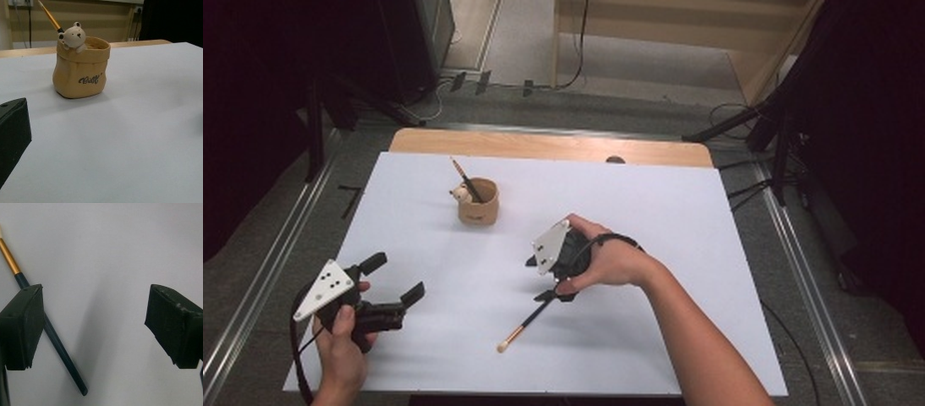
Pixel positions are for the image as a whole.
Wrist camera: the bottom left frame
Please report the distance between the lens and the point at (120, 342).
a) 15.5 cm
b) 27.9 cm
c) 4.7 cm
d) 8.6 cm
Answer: a
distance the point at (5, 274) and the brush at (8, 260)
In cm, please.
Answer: 1.2 cm
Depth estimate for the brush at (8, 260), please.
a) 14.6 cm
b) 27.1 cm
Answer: a
